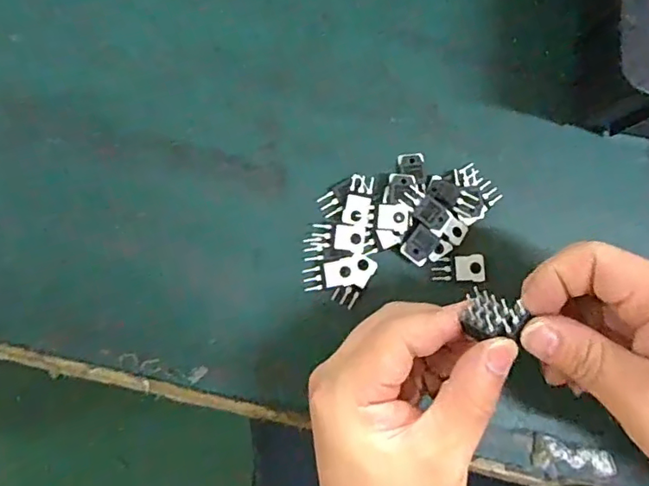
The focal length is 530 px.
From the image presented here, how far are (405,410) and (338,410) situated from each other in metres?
0.031

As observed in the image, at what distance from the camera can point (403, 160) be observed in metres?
0.322

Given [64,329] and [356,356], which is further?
[64,329]

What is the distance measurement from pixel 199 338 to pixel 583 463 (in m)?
0.223

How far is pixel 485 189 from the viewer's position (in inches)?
12.56

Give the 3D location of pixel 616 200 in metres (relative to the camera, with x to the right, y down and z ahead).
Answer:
(0.180, -0.027, 0.321)

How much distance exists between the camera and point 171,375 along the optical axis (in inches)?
12.38

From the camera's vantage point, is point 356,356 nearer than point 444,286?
Yes

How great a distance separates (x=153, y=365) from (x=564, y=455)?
0.233 metres

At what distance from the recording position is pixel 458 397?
0.794ft

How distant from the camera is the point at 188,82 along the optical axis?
33.2 centimetres

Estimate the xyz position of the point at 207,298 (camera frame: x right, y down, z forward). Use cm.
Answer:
(-6.7, 3.0, 32.1)

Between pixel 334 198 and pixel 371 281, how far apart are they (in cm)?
5.4

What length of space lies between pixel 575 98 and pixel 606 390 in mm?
182

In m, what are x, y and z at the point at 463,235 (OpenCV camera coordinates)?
(0.083, -0.006, 0.316)

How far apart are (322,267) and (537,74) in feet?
0.606

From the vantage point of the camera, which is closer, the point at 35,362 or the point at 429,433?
the point at 429,433

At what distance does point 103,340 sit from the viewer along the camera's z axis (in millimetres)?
315

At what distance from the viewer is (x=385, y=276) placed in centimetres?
31.7

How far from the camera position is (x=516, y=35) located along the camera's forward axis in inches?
12.86

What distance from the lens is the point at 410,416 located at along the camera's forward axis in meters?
0.251
